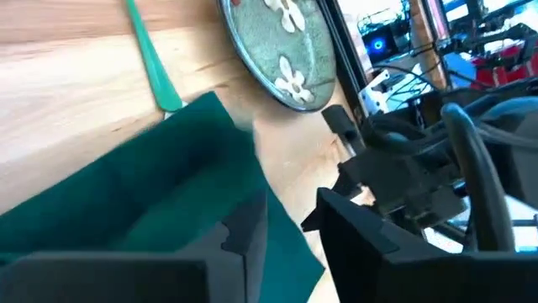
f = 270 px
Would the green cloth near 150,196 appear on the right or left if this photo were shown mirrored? right
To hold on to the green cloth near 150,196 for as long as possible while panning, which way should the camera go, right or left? left
